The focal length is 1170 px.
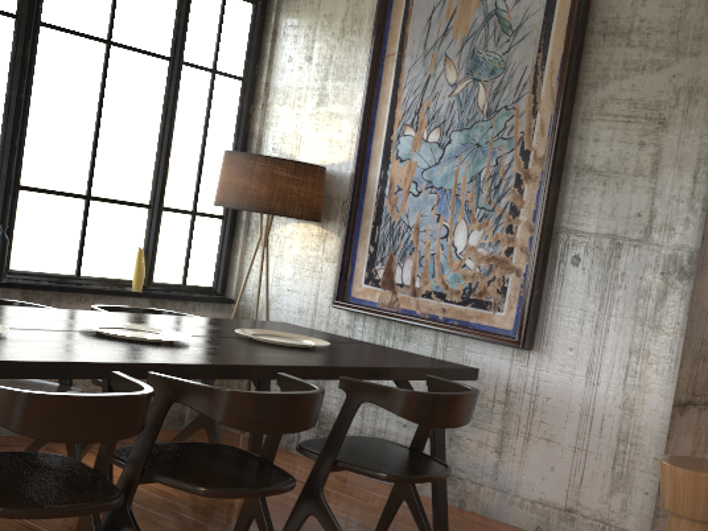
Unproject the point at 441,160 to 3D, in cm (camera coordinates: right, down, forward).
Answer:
(58, -69, 771)

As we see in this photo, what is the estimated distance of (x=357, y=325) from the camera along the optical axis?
8.18m

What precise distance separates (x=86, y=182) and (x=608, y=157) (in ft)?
11.4

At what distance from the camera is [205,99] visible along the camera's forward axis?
28.4 ft

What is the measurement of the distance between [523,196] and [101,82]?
293 cm

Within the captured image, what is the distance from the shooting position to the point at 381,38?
8118 mm

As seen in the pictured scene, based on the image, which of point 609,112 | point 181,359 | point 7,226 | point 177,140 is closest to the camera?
point 181,359

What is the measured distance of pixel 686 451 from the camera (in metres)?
6.74

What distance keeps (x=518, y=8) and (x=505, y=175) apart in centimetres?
105

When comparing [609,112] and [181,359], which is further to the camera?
[609,112]

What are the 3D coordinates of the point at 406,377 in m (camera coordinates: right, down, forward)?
(0.27, 0.59, 6.12)

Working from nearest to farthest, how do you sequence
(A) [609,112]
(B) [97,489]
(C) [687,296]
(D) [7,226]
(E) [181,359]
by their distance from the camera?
(B) [97,489]
(E) [181,359]
(C) [687,296]
(A) [609,112]
(D) [7,226]

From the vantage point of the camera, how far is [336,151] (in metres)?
8.44

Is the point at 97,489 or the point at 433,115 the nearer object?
the point at 97,489

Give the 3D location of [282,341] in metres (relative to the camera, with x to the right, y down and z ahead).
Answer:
(-0.39, 0.42, 6.45)

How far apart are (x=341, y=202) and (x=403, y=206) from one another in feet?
2.06

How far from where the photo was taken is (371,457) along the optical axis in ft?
18.7

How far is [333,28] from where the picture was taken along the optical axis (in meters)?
8.55

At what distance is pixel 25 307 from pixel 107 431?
7.77ft

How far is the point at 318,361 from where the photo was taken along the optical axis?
5.81 meters

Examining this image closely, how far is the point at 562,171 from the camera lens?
7.15 meters

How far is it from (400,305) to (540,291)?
110 centimetres

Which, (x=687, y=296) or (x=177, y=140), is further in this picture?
(x=177, y=140)
